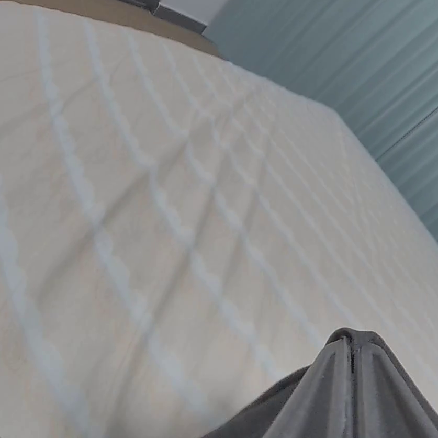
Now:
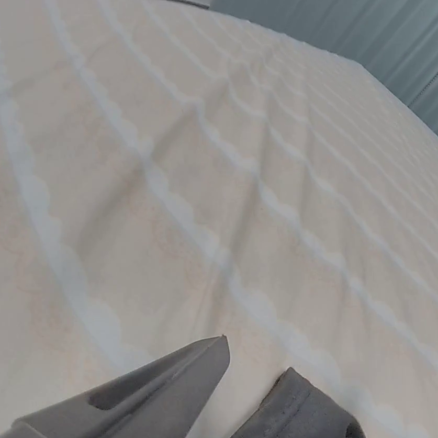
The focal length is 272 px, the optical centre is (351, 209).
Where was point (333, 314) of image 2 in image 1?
[234, 376]
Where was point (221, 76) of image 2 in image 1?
[183, 132]
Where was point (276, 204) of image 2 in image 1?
[203, 273]
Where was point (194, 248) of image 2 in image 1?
[125, 309]
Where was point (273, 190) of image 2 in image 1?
[204, 259]
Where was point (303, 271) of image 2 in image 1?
[214, 337]
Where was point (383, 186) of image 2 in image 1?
[317, 253]
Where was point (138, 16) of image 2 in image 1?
[120, 55]
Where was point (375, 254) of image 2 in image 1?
[290, 323]
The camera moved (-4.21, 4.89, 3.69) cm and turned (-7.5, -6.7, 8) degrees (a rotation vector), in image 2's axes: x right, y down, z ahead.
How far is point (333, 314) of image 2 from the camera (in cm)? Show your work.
In image 1: (234, 376)
Lens distortion: too large to triangulate
Depth by eye ≈ 18.4 cm
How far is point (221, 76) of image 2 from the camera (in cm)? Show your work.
In image 1: (183, 132)
Lens distortion: too large to triangulate
Depth by eye ≈ 30.1 cm
